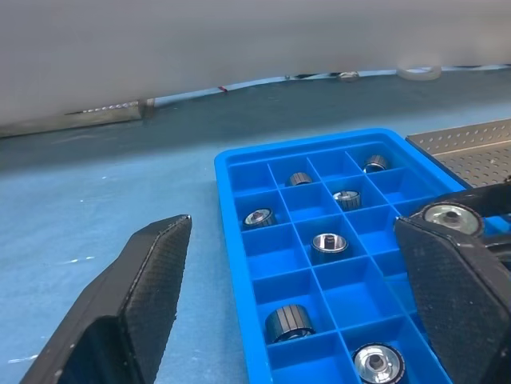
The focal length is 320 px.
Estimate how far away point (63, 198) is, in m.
0.431
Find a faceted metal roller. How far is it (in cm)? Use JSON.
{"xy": [377, 163], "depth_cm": 39.4}
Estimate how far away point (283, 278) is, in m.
0.262
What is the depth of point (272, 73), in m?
0.708
